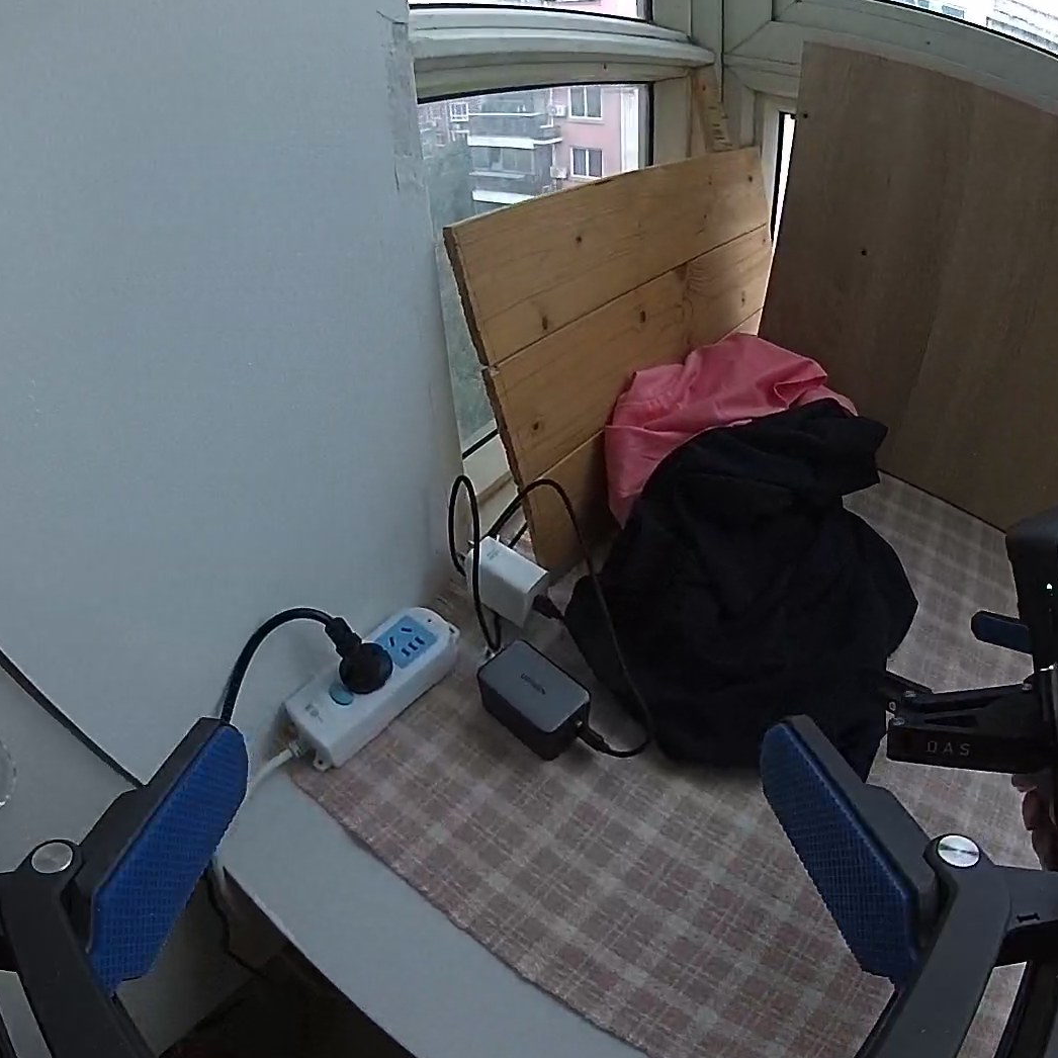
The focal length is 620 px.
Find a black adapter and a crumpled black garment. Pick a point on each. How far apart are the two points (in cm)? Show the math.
Black adapter: at (535, 698), depth: about 35.3 cm
Crumpled black garment: at (747, 602), depth: about 37.1 cm
Offset in the image plane: about 14.6 cm
Depth offset = 37.1 - 35.3 = 1.8 cm
Total distance = sqrt(offset in the image plane^2 + depth offset^2) = sqrt(14.6^2 + 1.8^2) = 14.7 cm
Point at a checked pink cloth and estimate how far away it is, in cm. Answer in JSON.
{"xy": [616, 875], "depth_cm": 30.1}
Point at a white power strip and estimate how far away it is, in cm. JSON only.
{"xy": [347, 729], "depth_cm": 35.5}
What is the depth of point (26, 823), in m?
0.232
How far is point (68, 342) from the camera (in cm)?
18.8
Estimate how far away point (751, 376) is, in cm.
44.3
